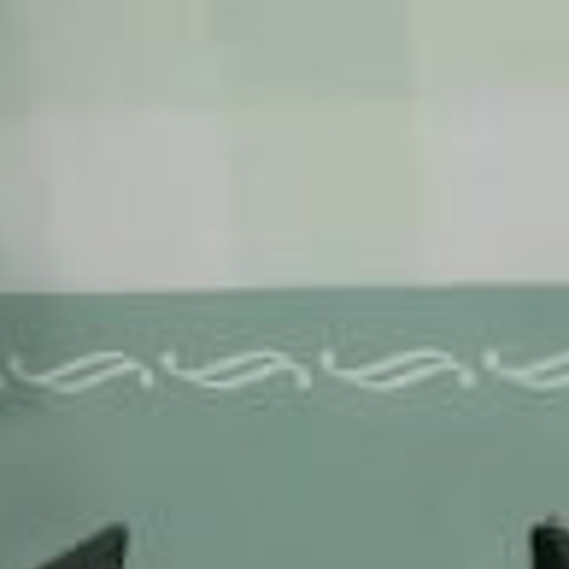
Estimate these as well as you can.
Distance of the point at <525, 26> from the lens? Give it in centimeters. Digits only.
27.4

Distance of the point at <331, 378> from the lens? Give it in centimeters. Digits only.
30.6

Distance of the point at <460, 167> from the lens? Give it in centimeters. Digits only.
28.5

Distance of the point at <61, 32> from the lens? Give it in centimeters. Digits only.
29.2

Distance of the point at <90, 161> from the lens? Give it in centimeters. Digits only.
30.0

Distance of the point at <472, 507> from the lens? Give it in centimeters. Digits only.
31.0

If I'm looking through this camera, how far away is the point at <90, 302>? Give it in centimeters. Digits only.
31.1

